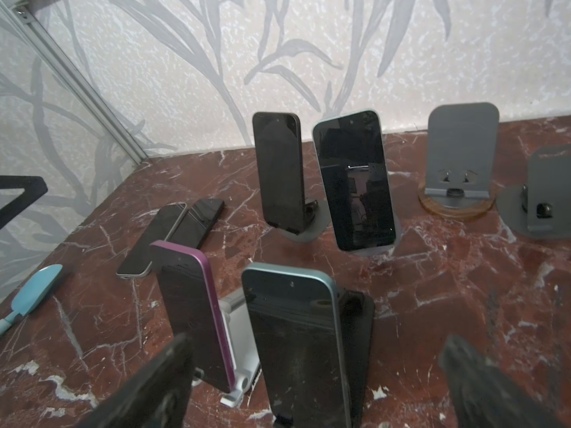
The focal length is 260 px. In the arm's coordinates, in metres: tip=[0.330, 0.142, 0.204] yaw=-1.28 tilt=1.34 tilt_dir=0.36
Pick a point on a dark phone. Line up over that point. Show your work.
Dark phone: at (349, 147)
Where the gripper would land: below the picture
Offset right in the picture ≈ 0.024 m
Offset up in the picture ≈ 0.204 m
Picture right, in the arm's axes = (cos(yaw), sin(yaw)) = (cos(-1.28), sin(-1.28)) = (0.287, -0.958)
Picture up, in the arm's axes = (-sin(yaw), cos(yaw)) = (0.958, 0.287)
Move = offset right * picture right + offset up * picture up = 0.024 * (0.287, -0.958) + 0.204 * (0.958, 0.287) = (0.202, 0.036) m
Goal = tip + move = (0.330, 0.142) + (0.202, 0.036) = (0.532, 0.178) m
Distance to move = sqrt(0.202^2 + 0.036^2) = 0.205 m
Lined up before the move (within 0.02 m)? 0.205 >= 0.02, so no
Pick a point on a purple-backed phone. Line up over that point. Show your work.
Purple-backed phone: at (185, 272)
Where the gripper would land: below the picture
Offset right in the picture ≈ -0.131 m
Offset up in the picture ≈ 0.093 m
Picture right, in the arm's axes = (cos(yaw), sin(yaw)) = (cos(-1.28), sin(-1.28)) = (0.287, -0.958)
Picture up, in the arm's axes = (-sin(yaw), cos(yaw)) = (0.958, 0.287)
Move = offset right * picture right + offset up * picture up = -0.131 * (0.287, -0.958) + 0.093 * (0.958, 0.287) = (0.051, 0.152) m
Goal = tip + move = (0.330, 0.142) + (0.051, 0.152) = (0.381, 0.294) m
Distance to move = sqrt(0.051^2 + 0.152^2) = 0.160 m
Lined up before the move (within 0.02 m)? 0.160 >= 0.02, so no
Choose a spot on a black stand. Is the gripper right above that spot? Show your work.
Black stand: at (552, 207)
Where the gripper would land: below the picture
Offset right in the picture ≈ 0.212 m
Offset up in the picture ≈ 0.156 m
Picture right, in the arm's axes = (cos(yaw), sin(yaw)) = (cos(-1.28), sin(-1.28)) = (0.287, -0.958)
Picture up, in the arm's axes = (-sin(yaw), cos(yaw)) = (0.958, 0.287)
Move = offset right * picture right + offset up * picture up = 0.212 * (0.287, -0.958) + 0.156 * (0.958, 0.287) = (0.210, -0.158) m
Goal = tip + move = (0.330, 0.142) + (0.210, -0.158) = (0.540, -0.016) m
Distance to move = sqrt(0.210^2 + (-0.158)^2) = 0.263 m
Lined up (within 0.02 m)? 0.263 >= 0.02, so no
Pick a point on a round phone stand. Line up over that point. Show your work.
Round phone stand: at (320, 222)
Where the gripper would land: below the picture
Offset right in the picture ≈ -0.044 m
Offset up in the picture ≈ 0.242 m
Picture right, in the arm's axes = (cos(yaw), sin(yaw)) = (cos(-1.28), sin(-1.28)) = (0.287, -0.958)
Picture up, in the arm's axes = (-sin(yaw), cos(yaw)) = (0.958, 0.287)
Move = offset right * picture right + offset up * picture up = -0.044 * (0.287, -0.958) + 0.242 * (0.958, 0.287) = (0.219, 0.112) m
Goal = tip + move = (0.330, 0.142) + (0.219, 0.112) = (0.549, 0.254) m
Distance to move = sqrt(0.219^2 + 0.112^2) = 0.246 m
Lined up before the move (within 0.02 m)? 0.246 >= 0.02, so no
